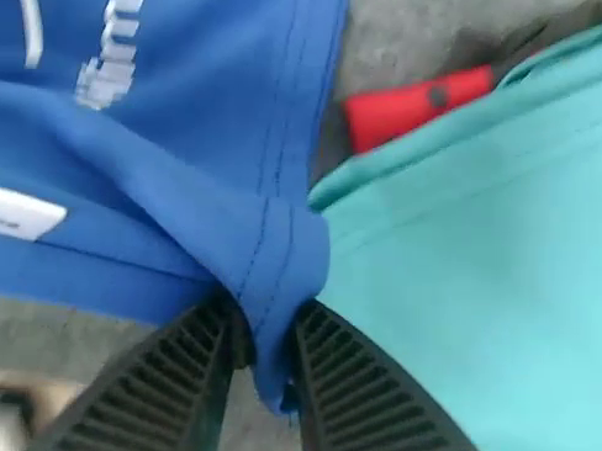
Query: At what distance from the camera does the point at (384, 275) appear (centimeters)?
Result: Around 18.5 cm
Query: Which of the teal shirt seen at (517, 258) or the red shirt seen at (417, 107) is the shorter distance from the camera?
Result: The teal shirt
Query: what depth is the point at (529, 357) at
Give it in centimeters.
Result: Around 18.5 cm
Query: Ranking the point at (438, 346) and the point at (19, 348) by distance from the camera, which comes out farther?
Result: The point at (19, 348)
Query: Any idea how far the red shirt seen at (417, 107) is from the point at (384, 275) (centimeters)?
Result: Around 6.9 cm
